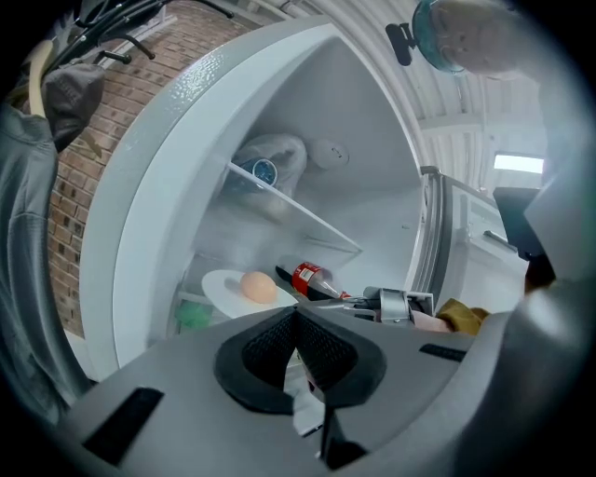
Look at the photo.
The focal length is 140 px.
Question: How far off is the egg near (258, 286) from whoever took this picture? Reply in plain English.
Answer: The egg near (258, 286) sits about 18.7 centimetres away.

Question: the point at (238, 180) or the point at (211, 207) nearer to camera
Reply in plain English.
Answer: The point at (238, 180) is closer to the camera.

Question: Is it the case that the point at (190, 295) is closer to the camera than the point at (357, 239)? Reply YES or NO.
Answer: YES

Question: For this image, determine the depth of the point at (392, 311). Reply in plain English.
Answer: Its depth is about 11.0 centimetres.

